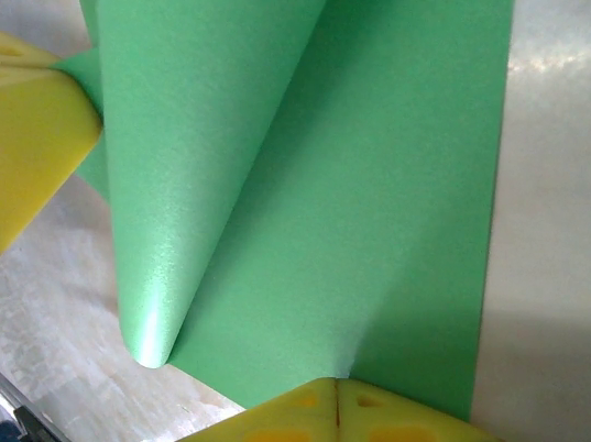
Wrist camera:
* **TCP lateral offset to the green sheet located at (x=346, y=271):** right 0.2 cm
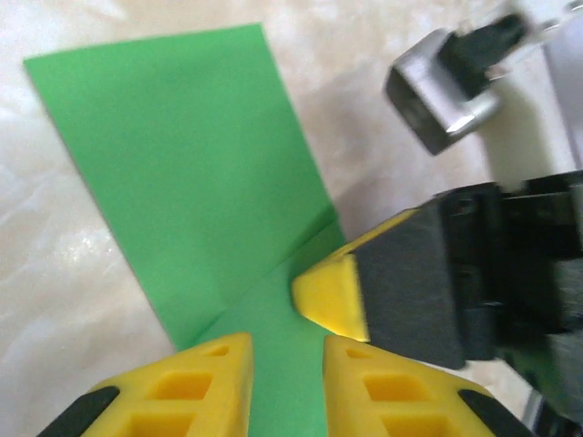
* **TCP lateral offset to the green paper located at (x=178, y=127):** left 4.2 cm
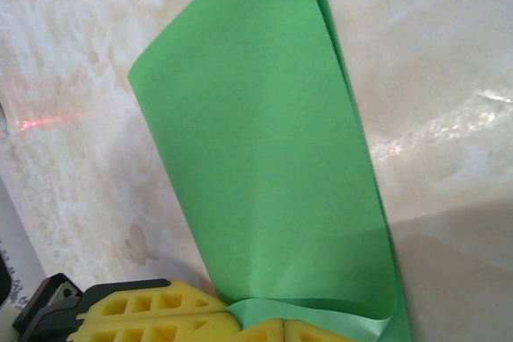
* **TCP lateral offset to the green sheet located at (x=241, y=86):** left 1.2 cm
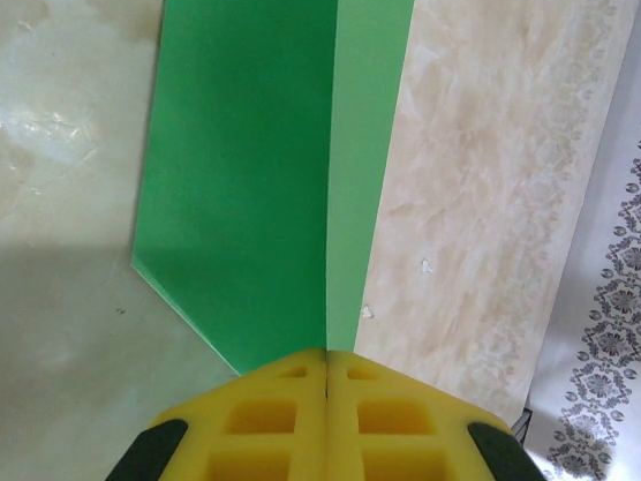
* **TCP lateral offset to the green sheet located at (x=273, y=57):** left 1.1 cm
